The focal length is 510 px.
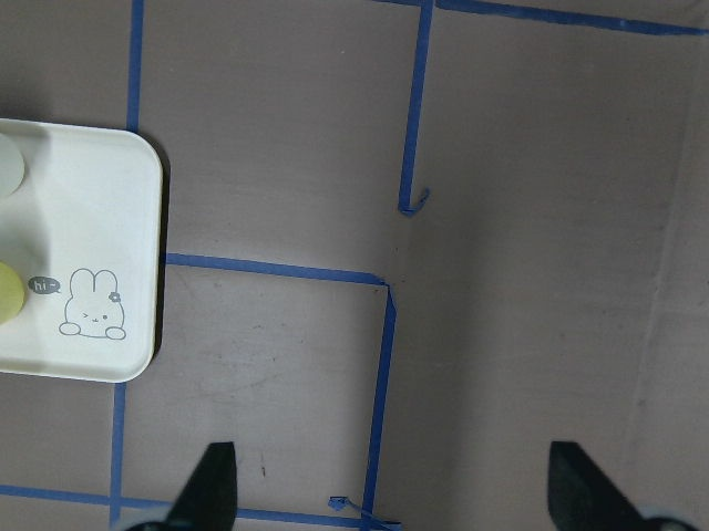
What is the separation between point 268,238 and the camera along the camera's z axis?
456 millimetres

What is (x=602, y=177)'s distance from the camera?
1.486 ft

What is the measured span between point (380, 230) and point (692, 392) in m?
0.333

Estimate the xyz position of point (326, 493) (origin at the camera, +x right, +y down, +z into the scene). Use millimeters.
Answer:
(-30, 217, 492)

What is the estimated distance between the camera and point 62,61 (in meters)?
0.432

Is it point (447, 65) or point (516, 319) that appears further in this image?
point (516, 319)

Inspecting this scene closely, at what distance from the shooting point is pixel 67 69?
1.422ft

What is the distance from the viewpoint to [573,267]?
1.522ft

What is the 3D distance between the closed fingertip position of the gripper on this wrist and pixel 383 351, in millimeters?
313

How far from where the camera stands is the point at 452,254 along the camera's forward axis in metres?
0.461

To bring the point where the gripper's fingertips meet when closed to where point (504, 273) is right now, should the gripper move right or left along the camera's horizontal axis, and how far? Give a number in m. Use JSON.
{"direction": "right", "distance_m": 0.121}

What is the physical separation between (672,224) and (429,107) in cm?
24.3

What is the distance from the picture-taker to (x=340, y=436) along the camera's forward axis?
0.484 meters

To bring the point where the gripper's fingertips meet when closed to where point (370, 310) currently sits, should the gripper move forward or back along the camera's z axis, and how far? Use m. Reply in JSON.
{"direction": "forward", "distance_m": 0.307}

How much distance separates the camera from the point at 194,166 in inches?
17.58

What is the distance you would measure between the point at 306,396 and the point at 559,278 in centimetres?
25.6

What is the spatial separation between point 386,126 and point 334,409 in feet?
0.859

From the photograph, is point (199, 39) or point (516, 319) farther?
point (516, 319)

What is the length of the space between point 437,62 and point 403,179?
102 millimetres

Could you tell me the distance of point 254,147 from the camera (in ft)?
1.460

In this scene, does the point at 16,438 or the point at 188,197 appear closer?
the point at 188,197

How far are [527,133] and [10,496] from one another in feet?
1.926

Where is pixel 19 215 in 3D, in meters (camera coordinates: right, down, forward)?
(-0.296, -0.046, 0.449)

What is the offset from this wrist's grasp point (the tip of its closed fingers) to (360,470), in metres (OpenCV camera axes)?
(-0.009, 0.136, 0.328)

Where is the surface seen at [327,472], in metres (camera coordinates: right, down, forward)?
(-0.028, 0.195, 0.488)
